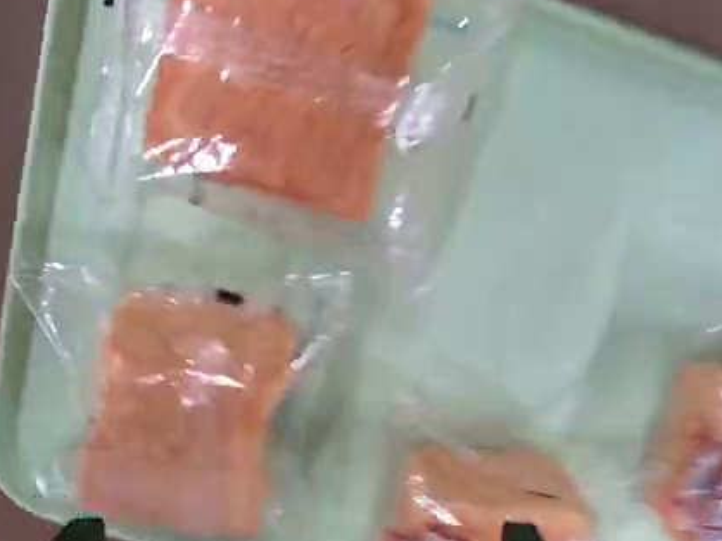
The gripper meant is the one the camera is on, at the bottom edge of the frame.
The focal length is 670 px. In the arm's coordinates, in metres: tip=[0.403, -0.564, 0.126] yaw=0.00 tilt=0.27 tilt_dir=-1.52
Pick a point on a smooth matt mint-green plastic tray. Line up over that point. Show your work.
Smooth matt mint-green plastic tray: at (641, 161)
Where the gripper would land: (323, 317)
Offset right in the image ≈ 0.120 m
Offset up in the image ≈ 0.063 m
Image right, in the arm's axes = (cos(yaw), sin(yaw)) = (cos(0.00), sin(0.00)) = (1.000, 0.000)
Image up, in the arm's axes = (-sin(yaw), cos(yaw)) = (0.000, 1.000)
Move = offset right × image right + offset up × image up = 0.120 × (1.000, 0.000) + 0.063 × (0.000, 1.000) = (0.120, 0.063) m
Goal = tip + move = (0.403, -0.564) + (0.120, 0.063) = (0.523, -0.501) m
Length of the move = √(0.120² + 0.063²) = 0.136 m
Lined up already (within 0.02 m)? 0.136 ≥ 0.02, so no
